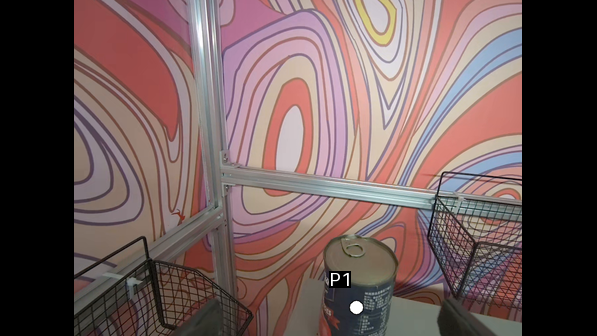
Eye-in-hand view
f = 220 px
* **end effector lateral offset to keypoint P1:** 2.4cm right
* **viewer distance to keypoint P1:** 19.8cm
